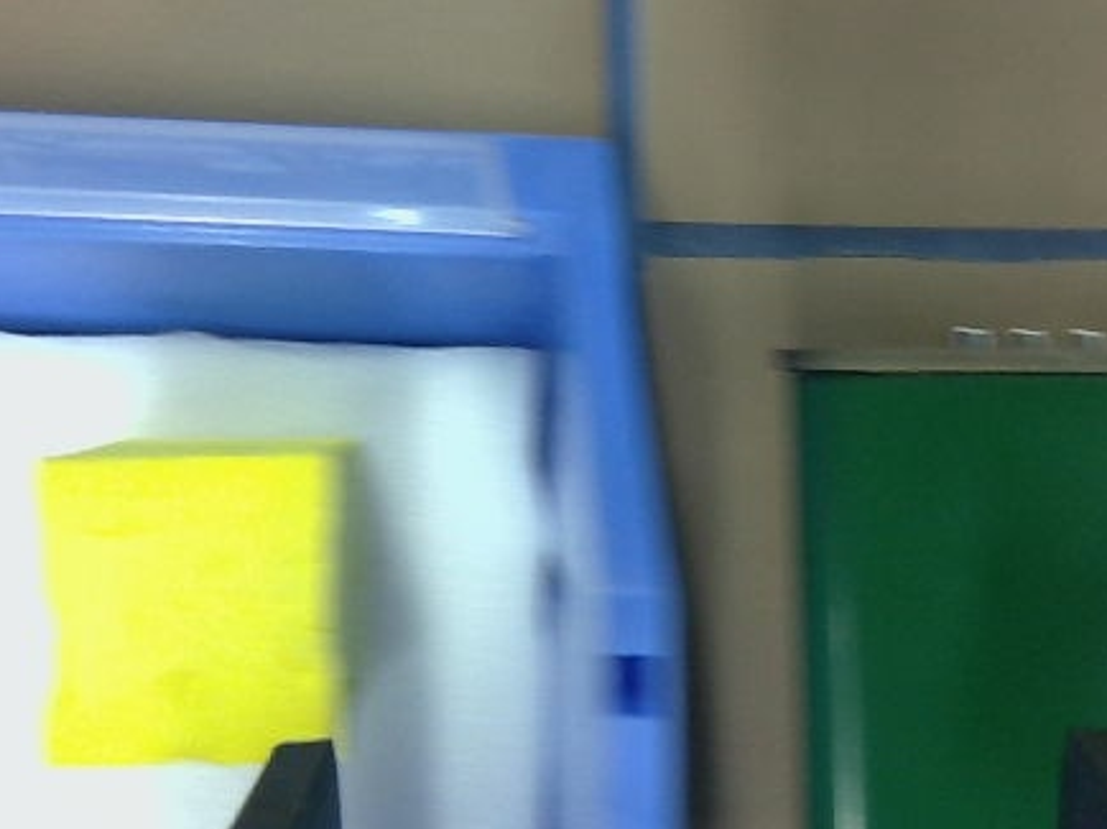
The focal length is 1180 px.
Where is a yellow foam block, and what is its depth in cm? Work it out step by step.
Position in the image: (192, 549)
Edge pixels: (193, 445), (193, 758)
Apparent span = 758 - 445 = 313 px
Actual span ~ 6.5 cm
Depth = focal length * actual span / apparent span = 1180 * 6.5 / 313 = 24.5 cm
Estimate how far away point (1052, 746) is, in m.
0.271
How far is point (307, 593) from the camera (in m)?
0.246
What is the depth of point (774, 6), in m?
0.337
